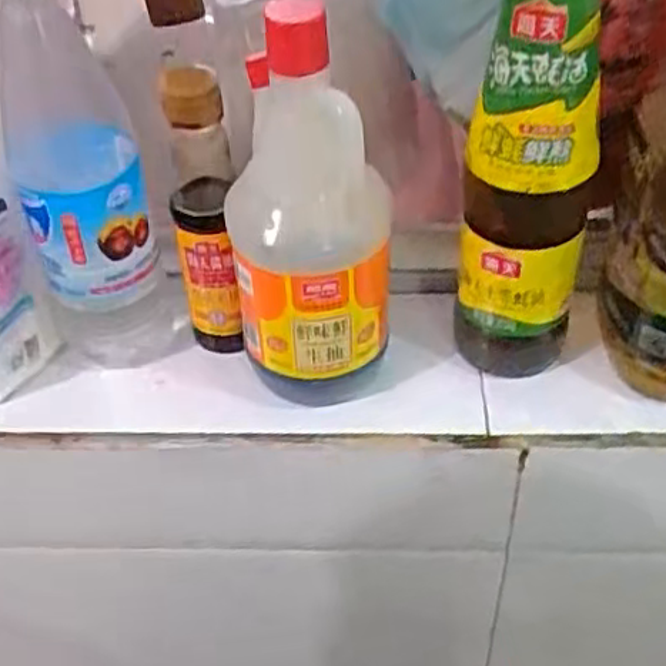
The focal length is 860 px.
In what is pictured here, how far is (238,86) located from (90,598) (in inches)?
15.08

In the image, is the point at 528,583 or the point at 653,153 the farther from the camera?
the point at 528,583

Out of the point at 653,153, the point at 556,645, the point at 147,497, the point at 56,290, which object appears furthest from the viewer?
the point at 556,645

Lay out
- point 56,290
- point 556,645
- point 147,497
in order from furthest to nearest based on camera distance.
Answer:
1. point 556,645
2. point 147,497
3. point 56,290

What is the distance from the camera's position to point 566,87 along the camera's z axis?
1.300 ft

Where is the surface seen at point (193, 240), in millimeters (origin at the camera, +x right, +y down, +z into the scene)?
(-80, -53, 489)

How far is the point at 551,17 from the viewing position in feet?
1.243

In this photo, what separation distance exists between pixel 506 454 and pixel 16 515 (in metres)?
0.321

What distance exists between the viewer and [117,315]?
1.672 feet

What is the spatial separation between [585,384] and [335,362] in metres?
0.157

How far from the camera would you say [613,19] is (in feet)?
1.563

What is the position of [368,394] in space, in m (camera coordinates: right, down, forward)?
(0.021, 0.037, 0.524)

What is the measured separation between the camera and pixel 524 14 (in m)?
0.378

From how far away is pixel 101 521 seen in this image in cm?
57.0

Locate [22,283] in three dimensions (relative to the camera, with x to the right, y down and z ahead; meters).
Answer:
(-0.183, -0.029, 0.503)

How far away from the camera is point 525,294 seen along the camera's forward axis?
473 millimetres

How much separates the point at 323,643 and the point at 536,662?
0.552 ft

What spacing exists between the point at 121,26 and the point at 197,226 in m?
0.164

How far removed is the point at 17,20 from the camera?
0.421 m

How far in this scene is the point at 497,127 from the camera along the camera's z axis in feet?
1.368

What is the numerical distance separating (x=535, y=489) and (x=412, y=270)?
0.162 metres

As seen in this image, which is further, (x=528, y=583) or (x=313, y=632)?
(x=313, y=632)
